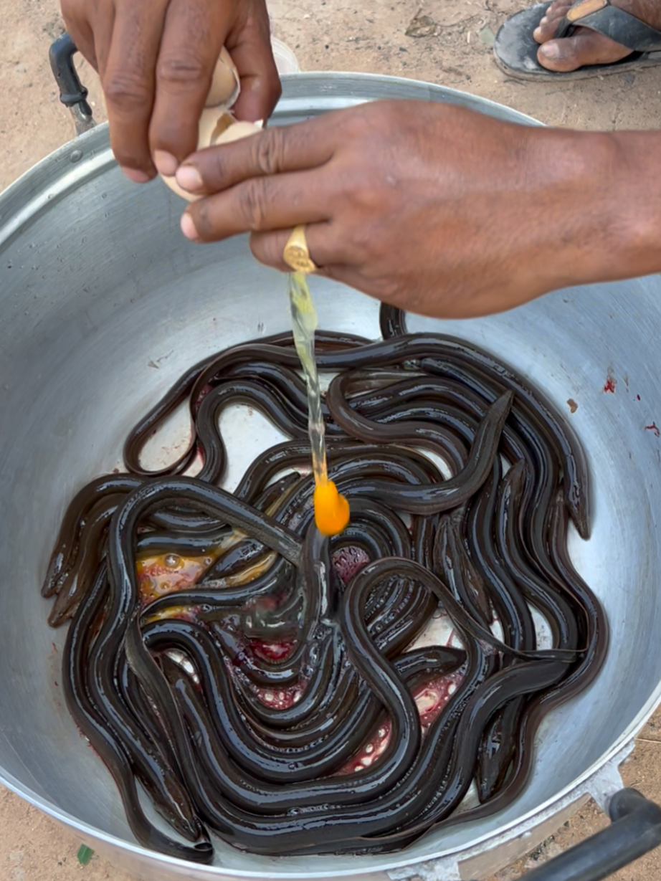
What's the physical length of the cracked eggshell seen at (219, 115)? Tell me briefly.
Best guess, 65 mm.
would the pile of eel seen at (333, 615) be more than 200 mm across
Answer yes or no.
yes
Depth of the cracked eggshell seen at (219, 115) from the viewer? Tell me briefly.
Estimated at 449 mm.
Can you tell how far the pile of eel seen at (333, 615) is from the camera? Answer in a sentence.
It's about 630 mm away.
